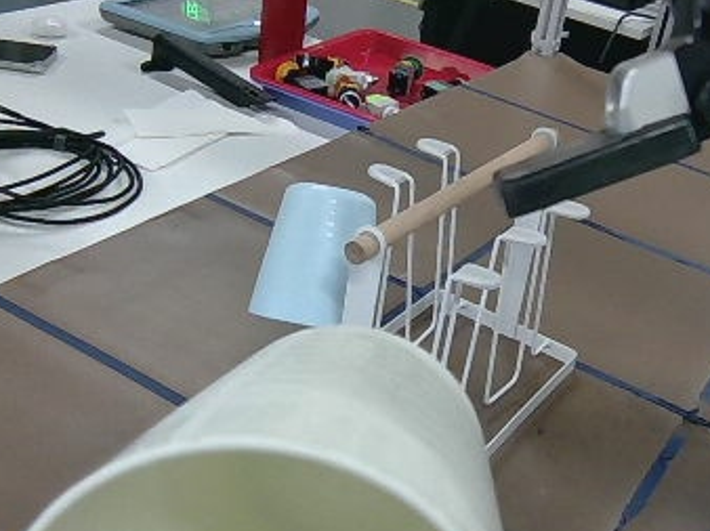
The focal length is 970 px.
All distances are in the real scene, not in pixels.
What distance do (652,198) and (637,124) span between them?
907mm

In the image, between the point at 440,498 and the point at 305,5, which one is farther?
the point at 305,5

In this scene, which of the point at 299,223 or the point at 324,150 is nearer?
the point at 299,223

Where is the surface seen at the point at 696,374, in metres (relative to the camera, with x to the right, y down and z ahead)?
(0.272, 0.087, 0.756)

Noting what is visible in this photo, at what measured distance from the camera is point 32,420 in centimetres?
63.1

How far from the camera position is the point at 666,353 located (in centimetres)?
77.8

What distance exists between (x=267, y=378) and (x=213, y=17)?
1390mm

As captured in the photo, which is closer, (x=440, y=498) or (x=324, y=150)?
(x=440, y=498)

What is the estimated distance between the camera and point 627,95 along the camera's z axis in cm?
17.1

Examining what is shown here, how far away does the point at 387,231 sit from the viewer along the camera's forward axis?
0.529m

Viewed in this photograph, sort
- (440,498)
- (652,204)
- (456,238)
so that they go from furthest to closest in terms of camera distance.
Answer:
(652,204)
(456,238)
(440,498)

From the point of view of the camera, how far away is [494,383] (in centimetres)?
71.5

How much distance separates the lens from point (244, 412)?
0.150 metres

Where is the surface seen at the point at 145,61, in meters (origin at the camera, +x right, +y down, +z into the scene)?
(-0.285, -0.280, 1.370)

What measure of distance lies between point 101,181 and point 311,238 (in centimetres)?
54.1

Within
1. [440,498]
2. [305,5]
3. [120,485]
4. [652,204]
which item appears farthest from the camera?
[305,5]

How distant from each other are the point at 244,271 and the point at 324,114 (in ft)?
1.607

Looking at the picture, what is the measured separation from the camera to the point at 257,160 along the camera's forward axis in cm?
116.3

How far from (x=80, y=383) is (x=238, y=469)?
490mm

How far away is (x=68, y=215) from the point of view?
1.002 m

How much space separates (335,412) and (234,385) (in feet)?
0.091

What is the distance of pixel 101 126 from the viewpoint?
118.8cm

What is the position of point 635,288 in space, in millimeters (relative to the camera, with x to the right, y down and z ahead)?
(254, 21, 865)
